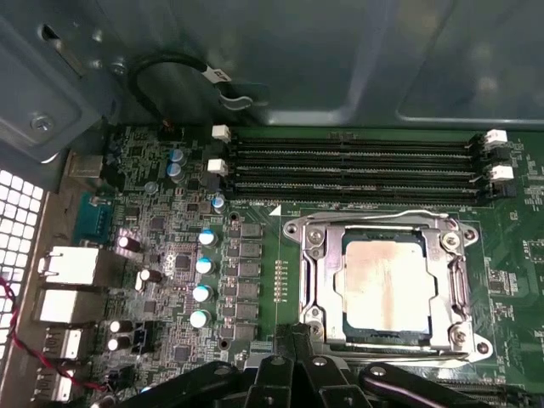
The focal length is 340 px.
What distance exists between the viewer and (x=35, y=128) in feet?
0.434

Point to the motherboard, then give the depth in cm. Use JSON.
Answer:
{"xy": [170, 246], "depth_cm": 18.6}

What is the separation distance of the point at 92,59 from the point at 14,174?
0.059m

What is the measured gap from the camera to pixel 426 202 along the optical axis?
18.3 centimetres

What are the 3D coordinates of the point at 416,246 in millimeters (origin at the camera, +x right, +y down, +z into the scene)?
(74, 20, 171)

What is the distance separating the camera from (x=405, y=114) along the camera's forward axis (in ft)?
0.620

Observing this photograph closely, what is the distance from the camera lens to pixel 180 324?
0.174 meters

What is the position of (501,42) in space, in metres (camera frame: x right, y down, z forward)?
(0.095, -0.068, 0.137)

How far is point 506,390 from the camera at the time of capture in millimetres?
154

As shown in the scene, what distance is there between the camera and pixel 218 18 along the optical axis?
0.134 m

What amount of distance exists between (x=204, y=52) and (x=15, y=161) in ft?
0.309

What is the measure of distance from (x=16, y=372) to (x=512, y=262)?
0.794 ft

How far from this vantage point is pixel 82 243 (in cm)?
18.2

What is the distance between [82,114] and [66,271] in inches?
2.84

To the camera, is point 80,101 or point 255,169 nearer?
point 80,101

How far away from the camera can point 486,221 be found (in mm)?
181

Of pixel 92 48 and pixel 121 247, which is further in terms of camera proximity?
pixel 121 247

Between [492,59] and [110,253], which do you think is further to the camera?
[110,253]
